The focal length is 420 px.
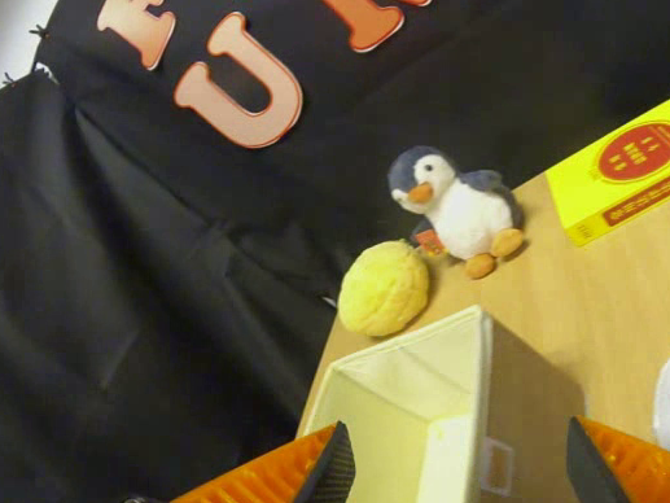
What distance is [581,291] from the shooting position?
1.331ft

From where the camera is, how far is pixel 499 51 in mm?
618

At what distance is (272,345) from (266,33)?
2.818 ft

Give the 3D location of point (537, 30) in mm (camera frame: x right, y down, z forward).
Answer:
(309, -436, 566)

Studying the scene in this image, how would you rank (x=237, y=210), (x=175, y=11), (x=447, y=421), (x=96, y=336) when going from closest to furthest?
(x=447, y=421) < (x=175, y=11) < (x=96, y=336) < (x=237, y=210)

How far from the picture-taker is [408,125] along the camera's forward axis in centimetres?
78.4

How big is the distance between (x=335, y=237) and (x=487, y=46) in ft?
2.051

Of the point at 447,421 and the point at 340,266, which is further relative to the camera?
the point at 340,266

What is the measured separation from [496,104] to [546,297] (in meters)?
0.448

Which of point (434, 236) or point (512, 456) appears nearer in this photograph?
point (512, 456)

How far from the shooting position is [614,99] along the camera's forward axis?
583 millimetres

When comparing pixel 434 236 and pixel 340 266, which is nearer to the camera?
pixel 434 236

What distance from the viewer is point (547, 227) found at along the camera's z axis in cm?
54.4

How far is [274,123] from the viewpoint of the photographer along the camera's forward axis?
89.2 centimetres

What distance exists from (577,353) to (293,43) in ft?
2.548

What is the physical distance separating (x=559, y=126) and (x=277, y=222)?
0.714 meters

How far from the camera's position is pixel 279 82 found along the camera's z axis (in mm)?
817

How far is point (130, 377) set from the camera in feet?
2.986

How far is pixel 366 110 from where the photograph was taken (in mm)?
795

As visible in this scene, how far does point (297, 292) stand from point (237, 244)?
0.222m

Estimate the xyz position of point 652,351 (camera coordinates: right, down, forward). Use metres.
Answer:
(0.266, 0.103, 0.281)

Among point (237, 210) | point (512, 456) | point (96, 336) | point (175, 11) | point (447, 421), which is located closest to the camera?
point (512, 456)

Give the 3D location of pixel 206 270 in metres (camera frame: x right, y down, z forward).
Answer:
(-0.351, 0.056, 1.118)
